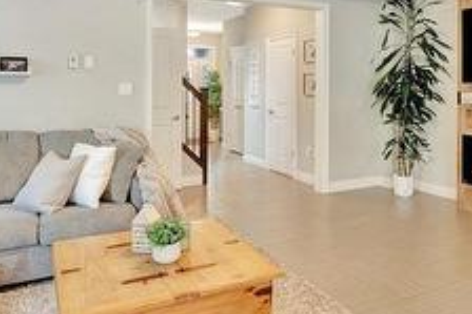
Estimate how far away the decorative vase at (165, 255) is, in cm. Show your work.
Edges: (150, 254), (183, 249)
Physical size ~ 13.7 cm
Apparent size = sqrt((183 - 150)**2 + (254 - 249)**2) = 33 px
Focal length ~ 460 px
Distance = focal length * physical size / apparent size = 460 * 13.7 / 33 = 191.0 cm
